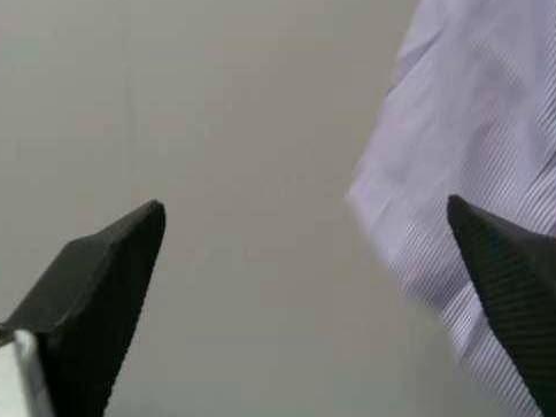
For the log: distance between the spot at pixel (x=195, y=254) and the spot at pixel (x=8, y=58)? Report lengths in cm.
roughly 43.0 cm
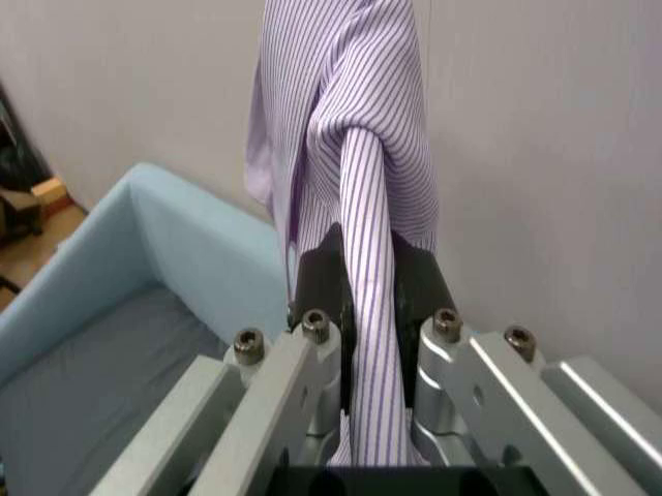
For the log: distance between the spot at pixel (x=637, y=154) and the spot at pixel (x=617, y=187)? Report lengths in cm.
roughly 3.7 cm
